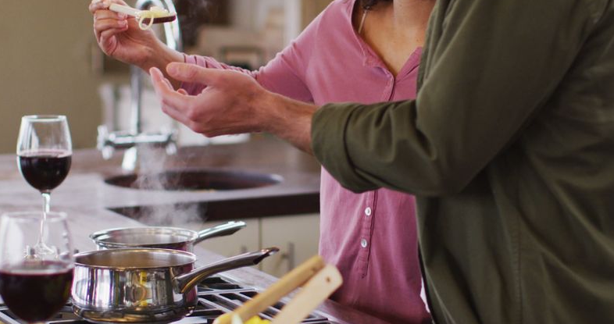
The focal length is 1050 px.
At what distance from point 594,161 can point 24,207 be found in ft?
4.93

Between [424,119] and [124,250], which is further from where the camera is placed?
[124,250]

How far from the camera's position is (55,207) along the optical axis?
2.45 meters

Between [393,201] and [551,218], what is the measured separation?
43cm

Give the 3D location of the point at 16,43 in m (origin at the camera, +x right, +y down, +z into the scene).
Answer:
(-1.62, -0.66, 5.93)

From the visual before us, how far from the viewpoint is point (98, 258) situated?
1.52 metres

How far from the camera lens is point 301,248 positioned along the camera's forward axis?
8.80ft

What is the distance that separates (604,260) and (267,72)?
0.85 metres

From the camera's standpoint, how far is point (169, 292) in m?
1.45

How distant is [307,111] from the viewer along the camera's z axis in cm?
138

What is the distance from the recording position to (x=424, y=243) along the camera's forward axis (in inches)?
56.1

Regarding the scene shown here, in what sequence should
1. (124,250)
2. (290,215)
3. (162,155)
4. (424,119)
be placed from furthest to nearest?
(162,155) > (290,215) > (124,250) > (424,119)

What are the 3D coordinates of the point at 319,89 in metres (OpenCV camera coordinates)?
(0.02, -0.13, 1.91)

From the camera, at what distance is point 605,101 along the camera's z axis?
1323 mm

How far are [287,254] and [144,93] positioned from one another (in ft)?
9.81

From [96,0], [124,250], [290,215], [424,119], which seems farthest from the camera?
[290,215]

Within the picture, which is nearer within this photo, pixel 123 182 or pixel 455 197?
pixel 455 197

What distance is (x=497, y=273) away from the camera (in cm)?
138

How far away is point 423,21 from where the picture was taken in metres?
1.79

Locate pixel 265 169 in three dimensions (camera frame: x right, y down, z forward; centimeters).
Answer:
(-12, 2, 305)

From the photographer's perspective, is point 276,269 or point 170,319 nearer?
point 170,319

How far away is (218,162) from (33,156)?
1390mm

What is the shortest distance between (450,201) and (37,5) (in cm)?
491
